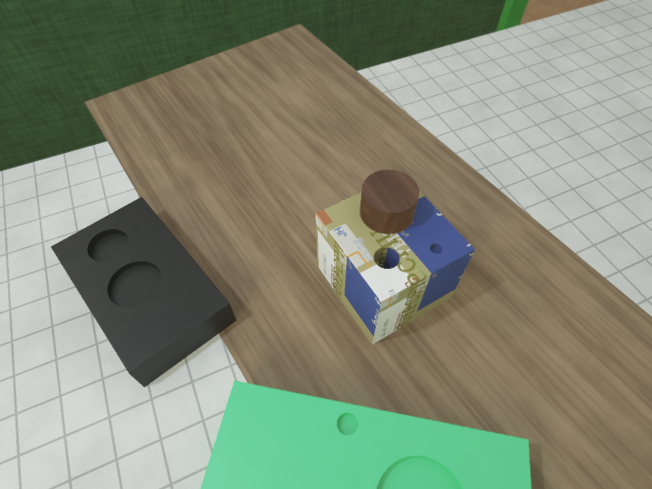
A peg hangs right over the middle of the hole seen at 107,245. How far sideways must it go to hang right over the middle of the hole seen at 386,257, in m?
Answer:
0.195
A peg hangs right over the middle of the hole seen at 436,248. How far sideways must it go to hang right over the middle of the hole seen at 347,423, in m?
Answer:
0.108
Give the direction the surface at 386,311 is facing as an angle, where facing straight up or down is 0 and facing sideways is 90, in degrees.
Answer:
90
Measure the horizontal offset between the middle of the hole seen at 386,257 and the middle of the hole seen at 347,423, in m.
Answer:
0.089
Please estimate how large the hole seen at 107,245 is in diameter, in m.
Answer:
0.028
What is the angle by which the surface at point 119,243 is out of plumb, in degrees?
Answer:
90
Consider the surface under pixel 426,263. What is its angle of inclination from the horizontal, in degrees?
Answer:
0
